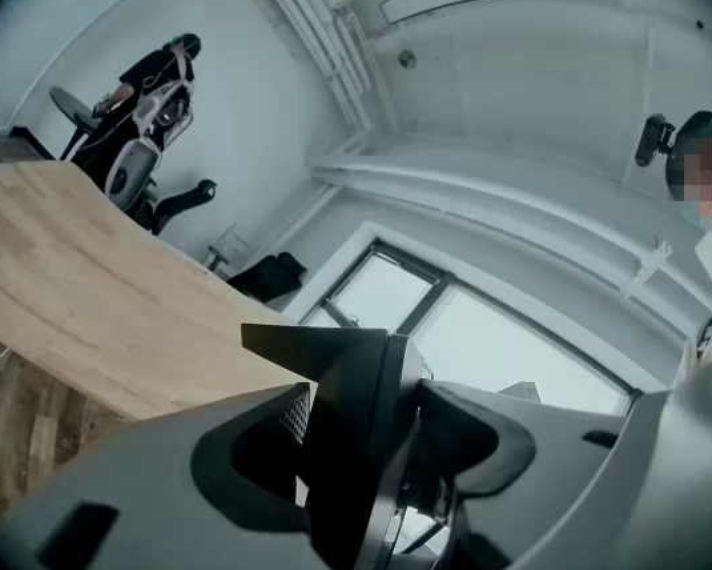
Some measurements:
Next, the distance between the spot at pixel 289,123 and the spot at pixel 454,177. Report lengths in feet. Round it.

7

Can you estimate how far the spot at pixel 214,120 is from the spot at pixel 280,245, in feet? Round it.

5

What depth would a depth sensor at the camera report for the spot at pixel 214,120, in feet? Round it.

5

